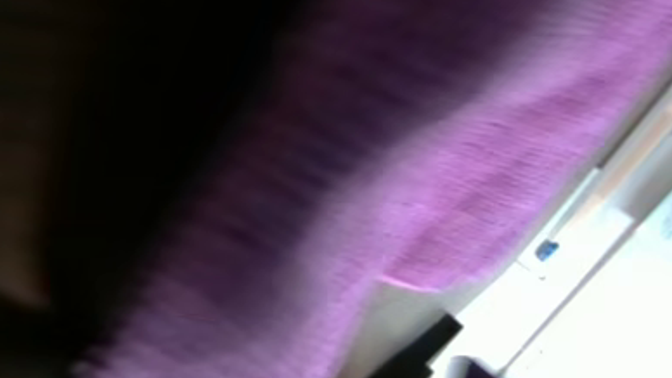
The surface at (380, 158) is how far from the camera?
Estimated at 7.9 centimeters.
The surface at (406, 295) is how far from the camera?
Estimated at 29.4 centimeters.
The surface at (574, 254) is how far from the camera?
Estimated at 347.5 centimeters.
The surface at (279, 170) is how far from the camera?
Estimated at 7.8 centimeters.
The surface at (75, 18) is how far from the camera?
Estimated at 4.9 centimeters.
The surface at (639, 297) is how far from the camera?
Estimated at 331.5 centimeters.
